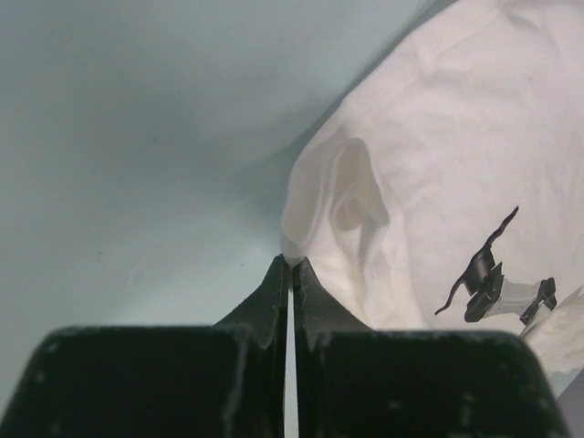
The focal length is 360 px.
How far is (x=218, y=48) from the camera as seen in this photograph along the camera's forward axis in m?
0.140

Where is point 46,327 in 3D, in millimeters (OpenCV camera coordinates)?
(-107, 45, 152)

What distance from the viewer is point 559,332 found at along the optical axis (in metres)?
0.389

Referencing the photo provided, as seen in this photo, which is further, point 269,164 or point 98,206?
point 269,164

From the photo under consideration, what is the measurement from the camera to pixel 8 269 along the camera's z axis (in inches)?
5.36

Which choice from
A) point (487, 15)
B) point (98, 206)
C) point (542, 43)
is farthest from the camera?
point (542, 43)

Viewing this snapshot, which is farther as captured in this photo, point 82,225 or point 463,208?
point 463,208

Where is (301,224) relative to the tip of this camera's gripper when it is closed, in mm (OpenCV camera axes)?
(5, -17, 25)

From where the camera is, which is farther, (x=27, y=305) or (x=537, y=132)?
(x=537, y=132)

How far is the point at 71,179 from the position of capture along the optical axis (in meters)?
0.133

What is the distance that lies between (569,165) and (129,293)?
0.332 m

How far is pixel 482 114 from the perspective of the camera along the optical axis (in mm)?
223

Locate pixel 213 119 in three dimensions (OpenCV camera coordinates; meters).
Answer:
(-0.034, -0.043, 0.150)

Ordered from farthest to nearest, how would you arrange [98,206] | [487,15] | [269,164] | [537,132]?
1. [537,132]
2. [487,15]
3. [269,164]
4. [98,206]

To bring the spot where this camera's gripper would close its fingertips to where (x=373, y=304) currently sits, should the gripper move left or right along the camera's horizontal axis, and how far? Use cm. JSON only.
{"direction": "right", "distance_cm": 4.8}

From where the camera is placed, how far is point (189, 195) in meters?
0.159

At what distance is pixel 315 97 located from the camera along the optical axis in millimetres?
169

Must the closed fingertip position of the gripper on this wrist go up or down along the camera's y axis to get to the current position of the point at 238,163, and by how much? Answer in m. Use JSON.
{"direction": "up", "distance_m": 0.044}

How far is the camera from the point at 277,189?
180 millimetres

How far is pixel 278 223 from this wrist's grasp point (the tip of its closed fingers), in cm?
4.4

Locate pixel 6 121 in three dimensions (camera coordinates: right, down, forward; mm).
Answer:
(-96, -33, 117)

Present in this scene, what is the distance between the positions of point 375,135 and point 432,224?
3.15 inches

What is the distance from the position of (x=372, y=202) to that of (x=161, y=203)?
105 millimetres

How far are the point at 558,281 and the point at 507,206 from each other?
0.469ft

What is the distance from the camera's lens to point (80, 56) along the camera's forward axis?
0.393 ft

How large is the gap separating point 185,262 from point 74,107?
80mm

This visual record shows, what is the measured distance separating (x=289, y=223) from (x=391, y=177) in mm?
70
